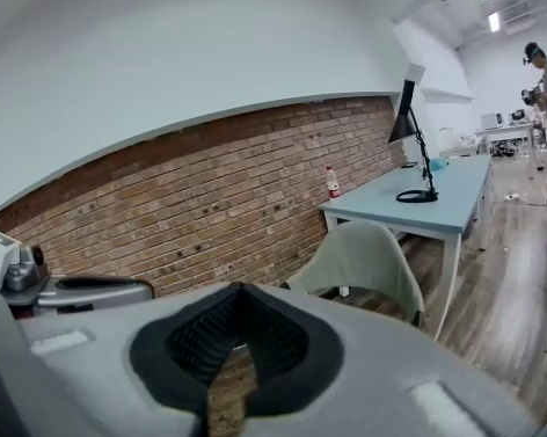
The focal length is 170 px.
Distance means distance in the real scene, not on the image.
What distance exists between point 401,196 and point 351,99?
0.911m

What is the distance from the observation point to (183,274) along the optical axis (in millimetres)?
883

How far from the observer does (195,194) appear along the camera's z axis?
2.782 ft

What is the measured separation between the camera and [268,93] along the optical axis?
797 mm

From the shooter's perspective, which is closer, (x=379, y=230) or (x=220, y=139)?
(x=379, y=230)

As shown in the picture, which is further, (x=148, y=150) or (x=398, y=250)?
(x=148, y=150)

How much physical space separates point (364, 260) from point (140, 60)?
4.498 ft

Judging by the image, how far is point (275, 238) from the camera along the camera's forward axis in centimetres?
106.9

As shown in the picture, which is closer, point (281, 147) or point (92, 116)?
point (92, 116)

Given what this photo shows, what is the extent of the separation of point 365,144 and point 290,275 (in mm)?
1147

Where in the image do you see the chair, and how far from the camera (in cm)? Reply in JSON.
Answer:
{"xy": [363, 256], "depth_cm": 66.1}

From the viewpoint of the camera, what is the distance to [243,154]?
3.025 ft

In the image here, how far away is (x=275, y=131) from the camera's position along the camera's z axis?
3.202 ft

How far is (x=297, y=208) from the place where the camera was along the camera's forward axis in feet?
3.614

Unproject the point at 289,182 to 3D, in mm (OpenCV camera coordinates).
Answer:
(98, -216, 1056)

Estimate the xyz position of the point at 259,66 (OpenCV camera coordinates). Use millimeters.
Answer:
(-45, -827, 753)

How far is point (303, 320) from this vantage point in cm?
7.4

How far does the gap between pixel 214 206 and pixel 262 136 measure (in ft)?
1.621
